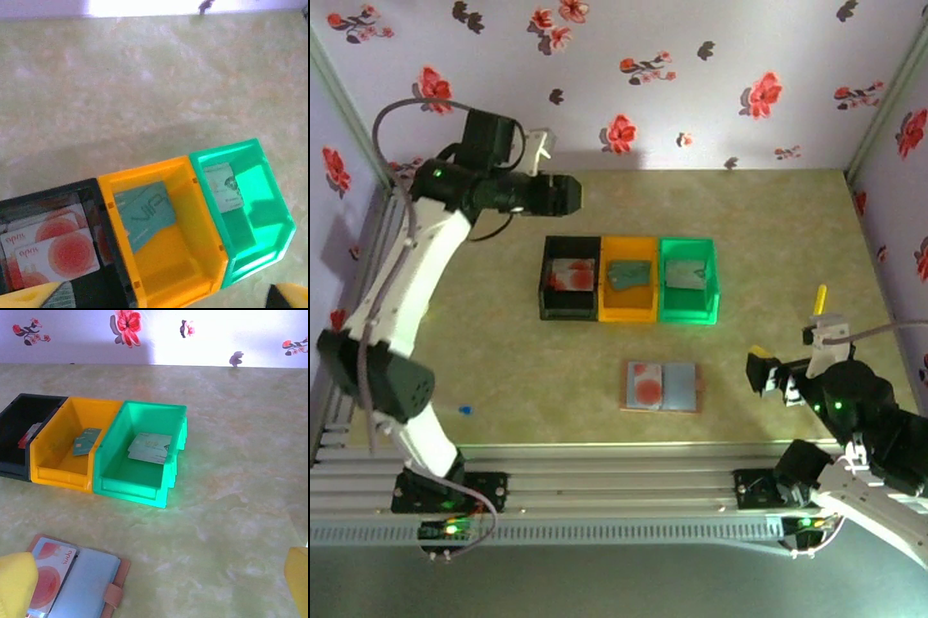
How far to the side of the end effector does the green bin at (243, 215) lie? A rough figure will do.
12 centimetres right, approximately.

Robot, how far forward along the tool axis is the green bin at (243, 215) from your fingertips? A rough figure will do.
About 33 centimetres.

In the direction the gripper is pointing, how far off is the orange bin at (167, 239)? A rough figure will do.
26 centimetres.

